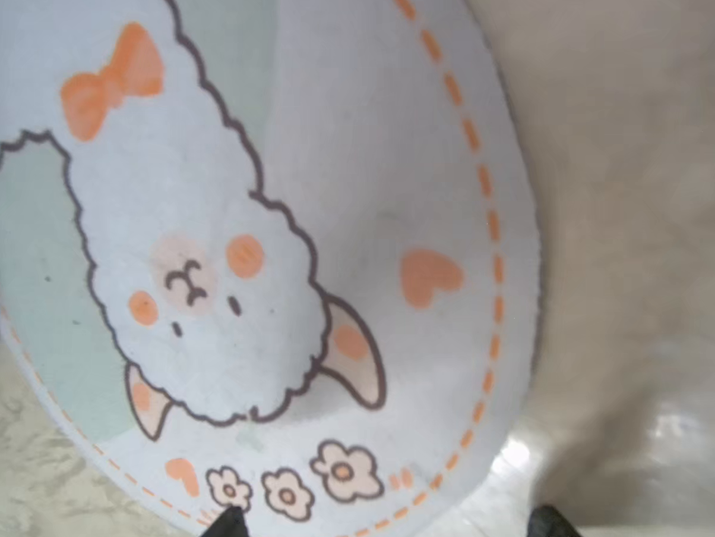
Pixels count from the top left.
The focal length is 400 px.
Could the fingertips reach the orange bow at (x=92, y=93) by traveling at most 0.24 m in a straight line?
yep

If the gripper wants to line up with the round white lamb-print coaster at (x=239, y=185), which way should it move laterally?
left

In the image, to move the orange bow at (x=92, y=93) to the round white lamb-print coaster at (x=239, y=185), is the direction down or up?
down

